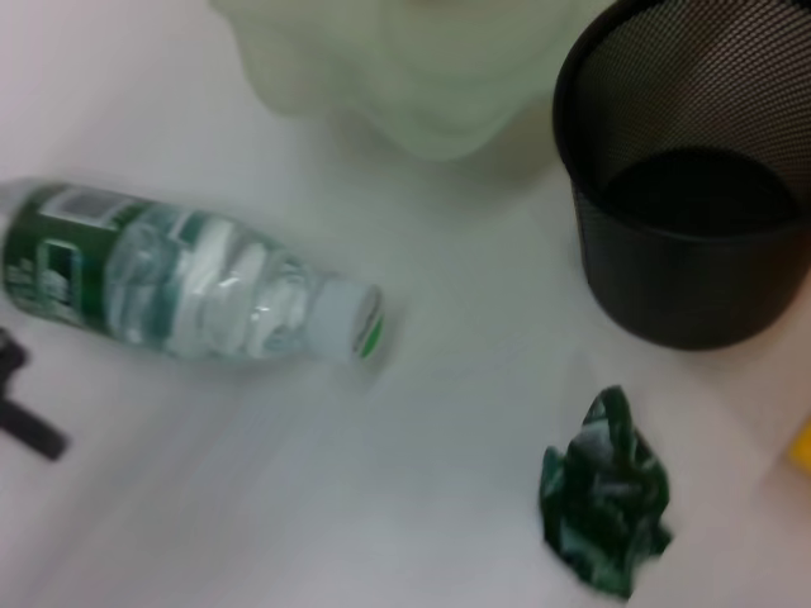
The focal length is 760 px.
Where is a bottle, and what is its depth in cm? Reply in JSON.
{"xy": [191, 289], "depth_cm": 28.0}
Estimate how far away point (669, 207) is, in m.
0.30
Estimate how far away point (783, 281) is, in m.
0.23
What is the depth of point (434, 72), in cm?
34.5
